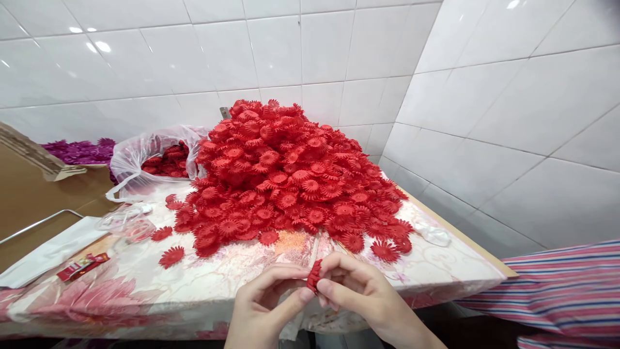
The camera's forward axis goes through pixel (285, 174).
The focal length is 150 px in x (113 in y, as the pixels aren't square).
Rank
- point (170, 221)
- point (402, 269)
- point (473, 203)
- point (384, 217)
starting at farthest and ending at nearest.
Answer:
point (473, 203) → point (170, 221) → point (384, 217) → point (402, 269)

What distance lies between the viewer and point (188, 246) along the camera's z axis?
0.293 m

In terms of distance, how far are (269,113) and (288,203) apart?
29.3 cm

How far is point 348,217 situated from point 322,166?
14.8 centimetres

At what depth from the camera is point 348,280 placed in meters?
0.175

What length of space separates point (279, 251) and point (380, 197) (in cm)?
26.3

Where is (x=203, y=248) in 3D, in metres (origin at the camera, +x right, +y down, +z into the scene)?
(-0.147, 0.175, 0.275)

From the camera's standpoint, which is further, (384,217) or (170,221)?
(170,221)

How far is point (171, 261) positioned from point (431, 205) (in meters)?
0.783

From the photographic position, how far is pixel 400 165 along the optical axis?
0.649 meters

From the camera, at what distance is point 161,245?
0.983 ft

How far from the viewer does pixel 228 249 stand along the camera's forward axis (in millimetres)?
279

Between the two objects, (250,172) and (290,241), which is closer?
(290,241)

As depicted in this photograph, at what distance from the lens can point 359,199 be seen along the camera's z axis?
325mm

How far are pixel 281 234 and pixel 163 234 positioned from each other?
0.812 ft

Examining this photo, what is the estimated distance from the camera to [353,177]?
35.6 cm

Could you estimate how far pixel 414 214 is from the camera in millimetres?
321

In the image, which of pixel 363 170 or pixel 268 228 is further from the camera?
pixel 363 170

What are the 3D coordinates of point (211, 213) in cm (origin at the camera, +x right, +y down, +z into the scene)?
(-16.0, 11.0, 33.0)

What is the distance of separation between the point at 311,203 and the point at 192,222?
259 millimetres

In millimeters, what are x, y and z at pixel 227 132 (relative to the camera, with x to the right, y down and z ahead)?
(-141, -137, 368)

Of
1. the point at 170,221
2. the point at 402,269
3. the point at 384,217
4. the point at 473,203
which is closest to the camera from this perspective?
the point at 402,269

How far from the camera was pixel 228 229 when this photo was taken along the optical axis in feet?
0.920
